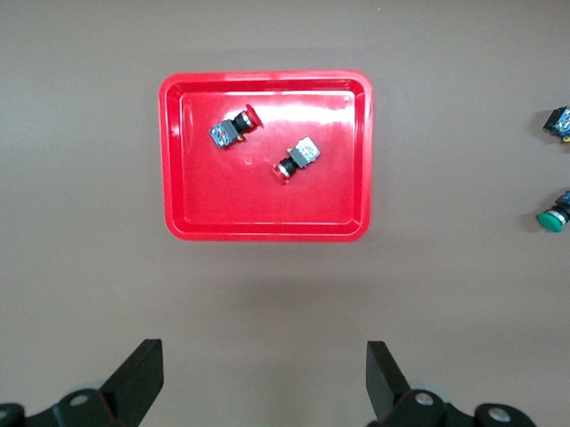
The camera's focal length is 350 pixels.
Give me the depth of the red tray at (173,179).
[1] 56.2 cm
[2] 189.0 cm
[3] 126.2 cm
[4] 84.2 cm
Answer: [1]
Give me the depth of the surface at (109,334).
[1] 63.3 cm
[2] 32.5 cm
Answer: [1]
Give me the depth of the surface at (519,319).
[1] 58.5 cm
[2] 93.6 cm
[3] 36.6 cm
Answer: [1]
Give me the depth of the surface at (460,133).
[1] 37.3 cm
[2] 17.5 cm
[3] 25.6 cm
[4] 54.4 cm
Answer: [4]
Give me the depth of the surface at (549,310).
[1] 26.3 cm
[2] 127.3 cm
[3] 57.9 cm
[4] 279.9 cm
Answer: [3]
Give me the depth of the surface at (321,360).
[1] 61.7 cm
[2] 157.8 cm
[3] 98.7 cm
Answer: [1]
